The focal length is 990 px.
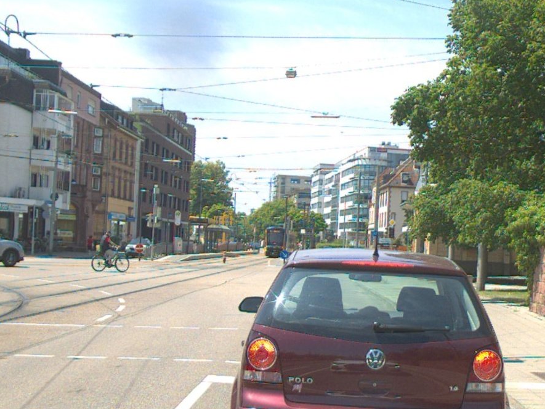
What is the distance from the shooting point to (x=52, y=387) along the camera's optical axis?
405 inches

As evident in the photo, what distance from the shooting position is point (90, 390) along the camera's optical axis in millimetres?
10033

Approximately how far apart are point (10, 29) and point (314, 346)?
55.4 ft

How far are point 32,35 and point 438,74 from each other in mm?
10351

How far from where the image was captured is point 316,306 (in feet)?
19.0

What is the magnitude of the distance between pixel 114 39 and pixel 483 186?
20.9 metres

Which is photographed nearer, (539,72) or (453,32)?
(539,72)

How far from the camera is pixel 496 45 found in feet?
76.9

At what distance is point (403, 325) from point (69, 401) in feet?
16.1

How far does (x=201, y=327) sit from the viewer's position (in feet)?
57.0

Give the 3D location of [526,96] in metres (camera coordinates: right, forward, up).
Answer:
(6.35, 24.52, 2.58)

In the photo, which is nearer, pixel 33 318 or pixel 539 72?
pixel 33 318

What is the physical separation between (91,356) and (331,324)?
25.3 ft

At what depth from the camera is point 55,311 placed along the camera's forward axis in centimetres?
2097

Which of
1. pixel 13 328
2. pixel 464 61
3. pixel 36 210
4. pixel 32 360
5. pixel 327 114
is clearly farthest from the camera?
pixel 36 210

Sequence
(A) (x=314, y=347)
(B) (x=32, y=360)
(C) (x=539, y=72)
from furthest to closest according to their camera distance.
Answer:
(C) (x=539, y=72) > (B) (x=32, y=360) > (A) (x=314, y=347)

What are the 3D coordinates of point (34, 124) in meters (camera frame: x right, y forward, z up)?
(-17.98, 77.76, 5.71)

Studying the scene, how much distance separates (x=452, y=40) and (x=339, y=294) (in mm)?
24611

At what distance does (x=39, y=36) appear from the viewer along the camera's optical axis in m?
21.4

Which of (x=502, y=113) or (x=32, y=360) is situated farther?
(x=502, y=113)

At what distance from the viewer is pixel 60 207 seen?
262 ft

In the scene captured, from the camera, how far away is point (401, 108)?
28480mm

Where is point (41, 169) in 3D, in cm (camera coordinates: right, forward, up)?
(-1813, 8059, 259)
